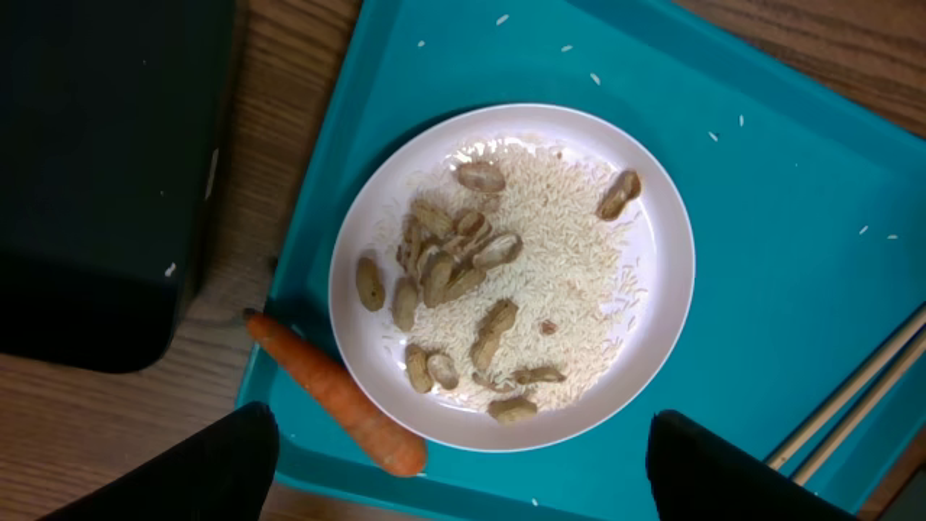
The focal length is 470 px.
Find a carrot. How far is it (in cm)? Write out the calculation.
Position in the image: (391, 443)
Opposite edges: (244, 311), (420, 470)
Size in pixels = sqrt((420 - 244)**2 + (470 - 311)**2) = 237 px
True size ~ 12.4 cm
Distance from the camera = focal length * true size / size in pixels = 470 * 12.4 / 237 = 24.6 cm
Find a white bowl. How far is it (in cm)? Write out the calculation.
Position in the image: (567, 128)
Opposite edges: (330, 277), (693, 277)
Size in pixels = 693 - 330 = 363 px
True size ~ 18.4 cm
Distance from the camera = focal length * true size / size in pixels = 470 * 18.4 / 363 = 23.8 cm
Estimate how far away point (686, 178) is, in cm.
24.8
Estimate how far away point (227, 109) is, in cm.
21.0
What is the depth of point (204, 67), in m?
0.205
